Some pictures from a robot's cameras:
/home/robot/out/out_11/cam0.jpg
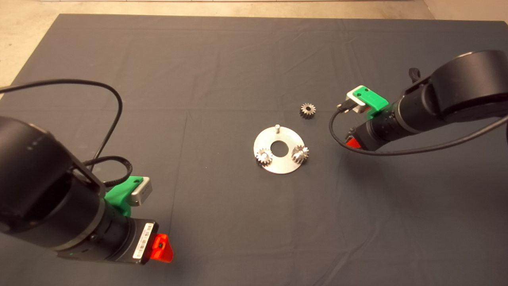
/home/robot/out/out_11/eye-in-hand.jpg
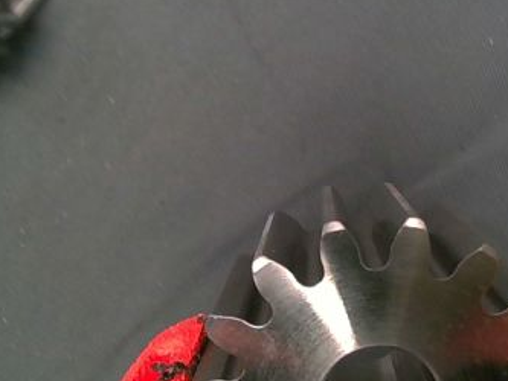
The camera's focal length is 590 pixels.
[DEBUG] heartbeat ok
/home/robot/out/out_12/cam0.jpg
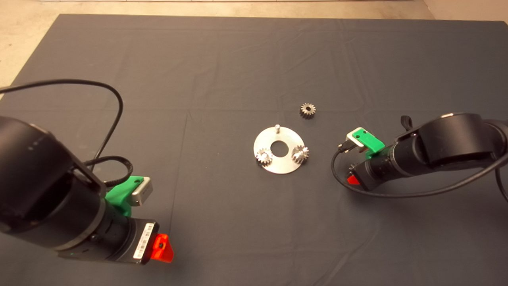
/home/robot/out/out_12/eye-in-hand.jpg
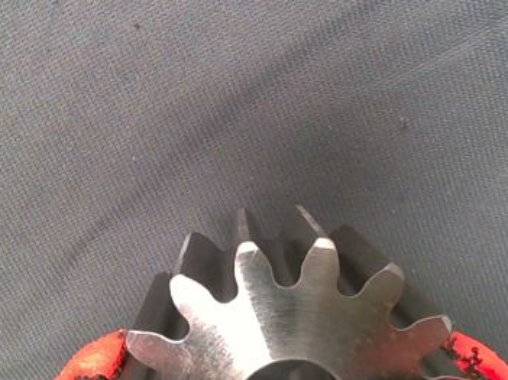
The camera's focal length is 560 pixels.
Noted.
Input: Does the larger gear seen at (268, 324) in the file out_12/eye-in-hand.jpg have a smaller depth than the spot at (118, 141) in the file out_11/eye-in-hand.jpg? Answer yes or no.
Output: yes
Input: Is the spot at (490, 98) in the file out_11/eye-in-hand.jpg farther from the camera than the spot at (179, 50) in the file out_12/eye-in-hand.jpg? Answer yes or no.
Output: yes
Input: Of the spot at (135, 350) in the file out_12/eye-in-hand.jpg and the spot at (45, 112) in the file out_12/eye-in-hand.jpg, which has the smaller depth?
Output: the spot at (135, 350) in the file out_12/eye-in-hand.jpg
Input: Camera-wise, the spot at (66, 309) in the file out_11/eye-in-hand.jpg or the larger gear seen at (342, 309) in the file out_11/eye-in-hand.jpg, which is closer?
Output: the larger gear seen at (342, 309) in the file out_11/eye-in-hand.jpg
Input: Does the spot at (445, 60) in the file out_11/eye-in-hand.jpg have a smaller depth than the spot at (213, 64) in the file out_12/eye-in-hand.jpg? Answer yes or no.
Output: no
